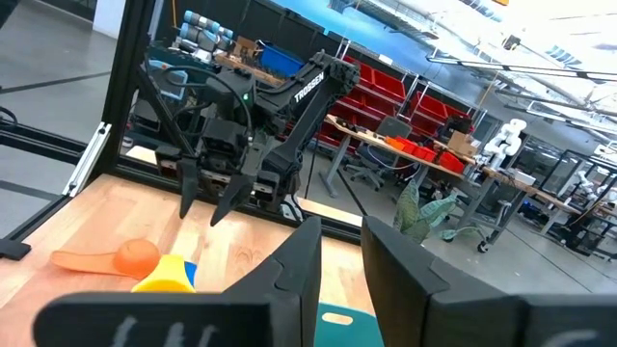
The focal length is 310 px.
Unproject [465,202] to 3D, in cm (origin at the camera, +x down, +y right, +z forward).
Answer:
(33.8, 190.6, 380.6)

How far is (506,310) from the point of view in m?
0.04

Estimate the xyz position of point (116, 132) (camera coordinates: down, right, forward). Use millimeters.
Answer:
(-84, -381, 607)

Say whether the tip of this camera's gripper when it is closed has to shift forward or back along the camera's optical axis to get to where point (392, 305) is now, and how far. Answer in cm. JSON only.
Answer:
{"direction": "back", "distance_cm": 3.4}

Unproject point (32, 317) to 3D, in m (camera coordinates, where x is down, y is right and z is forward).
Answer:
(0.155, -0.303, 0.337)

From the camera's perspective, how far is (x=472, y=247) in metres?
3.74

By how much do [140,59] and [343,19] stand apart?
4.88 meters

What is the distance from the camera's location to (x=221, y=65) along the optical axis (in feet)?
8.63

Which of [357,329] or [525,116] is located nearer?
[357,329]

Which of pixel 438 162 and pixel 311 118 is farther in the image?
pixel 438 162

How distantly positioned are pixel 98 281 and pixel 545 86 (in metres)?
6.18

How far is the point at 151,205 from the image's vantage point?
0.60 m

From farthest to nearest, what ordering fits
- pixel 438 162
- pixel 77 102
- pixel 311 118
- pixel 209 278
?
1. pixel 438 162
2. pixel 77 102
3. pixel 311 118
4. pixel 209 278

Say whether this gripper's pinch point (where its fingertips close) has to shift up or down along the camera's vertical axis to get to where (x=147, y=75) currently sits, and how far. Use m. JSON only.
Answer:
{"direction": "up", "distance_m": 0.206}

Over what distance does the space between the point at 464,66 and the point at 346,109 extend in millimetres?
2267

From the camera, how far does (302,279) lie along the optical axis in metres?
0.06

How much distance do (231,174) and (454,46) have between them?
17.935 feet

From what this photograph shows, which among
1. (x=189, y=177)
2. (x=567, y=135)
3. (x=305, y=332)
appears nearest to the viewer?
(x=305, y=332)

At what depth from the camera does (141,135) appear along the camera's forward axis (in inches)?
103.42

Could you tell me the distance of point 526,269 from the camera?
3784 mm

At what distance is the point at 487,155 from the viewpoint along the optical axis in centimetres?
344.0

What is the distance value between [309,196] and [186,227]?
2.66 m

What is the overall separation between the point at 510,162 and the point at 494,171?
0.890 ft

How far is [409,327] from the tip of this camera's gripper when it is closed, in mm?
46

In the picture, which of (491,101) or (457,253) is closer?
(457,253)

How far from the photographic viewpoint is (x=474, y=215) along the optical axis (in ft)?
12.22

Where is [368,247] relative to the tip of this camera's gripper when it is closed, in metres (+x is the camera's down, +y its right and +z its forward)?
(0.003, 0.007, -0.016)
